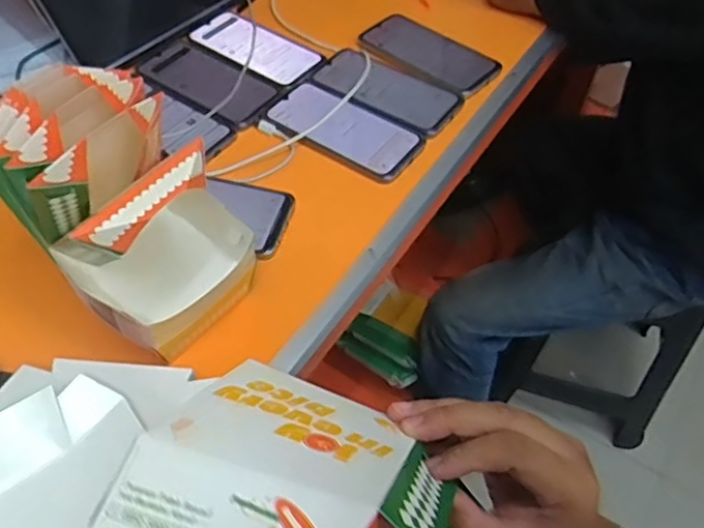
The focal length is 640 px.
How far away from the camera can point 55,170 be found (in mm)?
388

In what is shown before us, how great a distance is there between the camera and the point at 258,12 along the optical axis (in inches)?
33.02

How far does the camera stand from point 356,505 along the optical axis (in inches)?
10.05

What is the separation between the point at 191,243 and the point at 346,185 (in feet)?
0.623

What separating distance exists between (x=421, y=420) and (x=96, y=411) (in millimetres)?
255

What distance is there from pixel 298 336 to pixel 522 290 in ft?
1.683

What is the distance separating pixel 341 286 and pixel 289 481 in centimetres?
33.3

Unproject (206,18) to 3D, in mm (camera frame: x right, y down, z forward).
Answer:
(-186, -315, 822)

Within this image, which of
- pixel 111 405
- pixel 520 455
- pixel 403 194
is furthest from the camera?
pixel 403 194

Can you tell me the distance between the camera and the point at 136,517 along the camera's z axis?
24.5 cm

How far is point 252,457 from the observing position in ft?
0.904

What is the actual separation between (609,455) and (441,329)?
28.46 inches

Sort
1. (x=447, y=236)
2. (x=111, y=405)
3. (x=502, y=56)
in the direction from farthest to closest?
(x=447, y=236), (x=502, y=56), (x=111, y=405)

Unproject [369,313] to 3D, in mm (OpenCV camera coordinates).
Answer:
(32, 91, 1192)

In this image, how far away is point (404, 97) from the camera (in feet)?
2.365

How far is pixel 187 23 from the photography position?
82.5 cm

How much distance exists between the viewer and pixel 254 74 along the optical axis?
0.748 m

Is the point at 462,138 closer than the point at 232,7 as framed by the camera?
Yes

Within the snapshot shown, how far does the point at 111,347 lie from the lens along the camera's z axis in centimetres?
54.0

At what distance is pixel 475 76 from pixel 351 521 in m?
0.609

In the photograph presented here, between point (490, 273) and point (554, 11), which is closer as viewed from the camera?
point (554, 11)

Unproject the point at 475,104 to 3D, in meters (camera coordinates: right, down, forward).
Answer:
(0.142, -0.183, 0.734)

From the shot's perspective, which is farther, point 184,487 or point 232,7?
point 232,7
